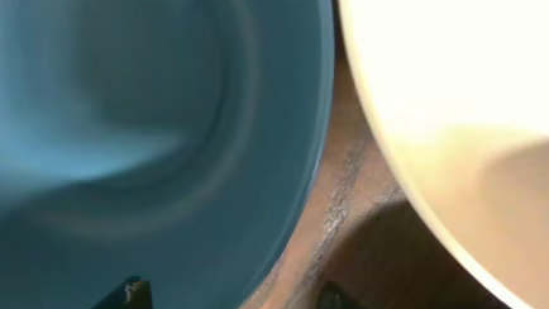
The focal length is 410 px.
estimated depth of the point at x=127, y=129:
0.150 meters
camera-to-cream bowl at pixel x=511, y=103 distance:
0.137 meters
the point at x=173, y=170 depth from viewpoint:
0.150 meters
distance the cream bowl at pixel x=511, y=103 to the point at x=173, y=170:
0.114 meters
